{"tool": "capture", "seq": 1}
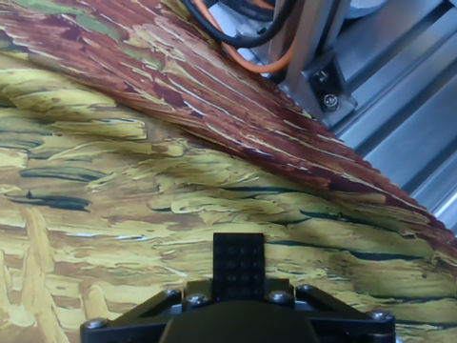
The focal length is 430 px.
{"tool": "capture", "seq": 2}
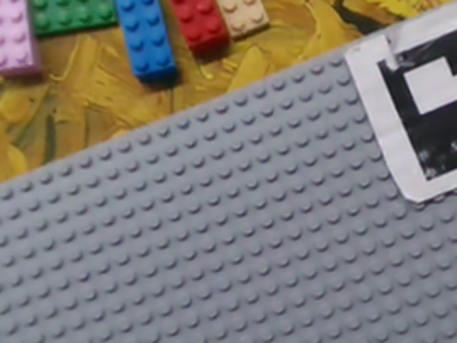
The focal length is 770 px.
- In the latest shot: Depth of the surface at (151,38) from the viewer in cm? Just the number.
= 29.5
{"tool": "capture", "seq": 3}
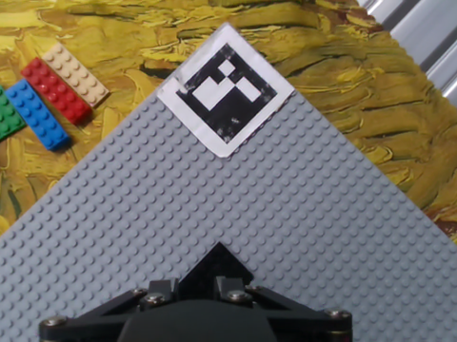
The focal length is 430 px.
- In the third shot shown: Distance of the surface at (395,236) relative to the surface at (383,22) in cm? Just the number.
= 15.2
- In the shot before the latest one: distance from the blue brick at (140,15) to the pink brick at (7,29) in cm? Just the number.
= 5.0
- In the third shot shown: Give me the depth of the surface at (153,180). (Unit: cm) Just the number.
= 28.7
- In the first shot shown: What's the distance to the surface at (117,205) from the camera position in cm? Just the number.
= 27.0
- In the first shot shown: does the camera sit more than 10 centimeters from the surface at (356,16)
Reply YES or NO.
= YES.
